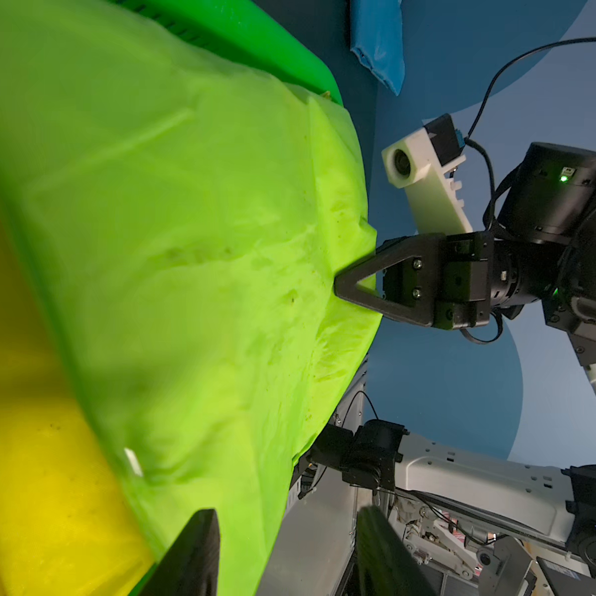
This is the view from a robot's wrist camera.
Tell me the horizontal and vertical moves to align the end effector with the fabric at (156, 259). Answer in m.
0.044 left, 0.053 up
gripper pushed 0.02 m where it points... still short of the fabric at (156, 259)? Write 1 for yes and 0 for no.
1
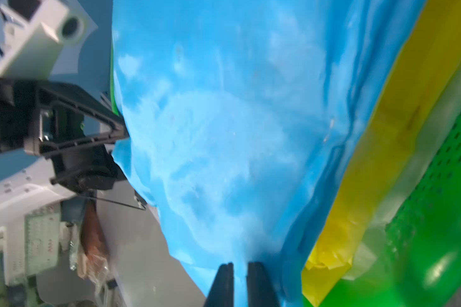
Tell me the horizontal and vertical moves to align the end effector with the basket at (455, 208). Answer in m.
0.089 right, 0.035 up
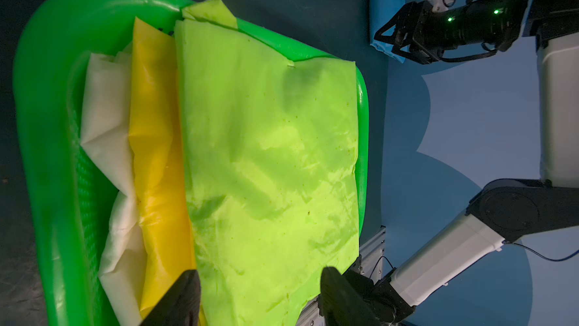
Tell me the horizontal and vertical moves to align the end effector with the green basket at (45, 104). Answer in m.
0.102 left, 0.055 up
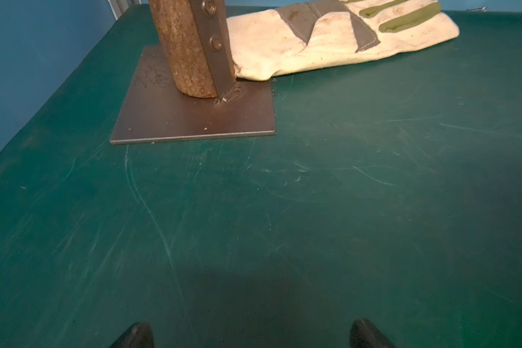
Tell me the horizontal and vertical moves to align the end effector with the square grey steel base plate at (191, 116). Answer in m.
0.055 left, 0.032 up
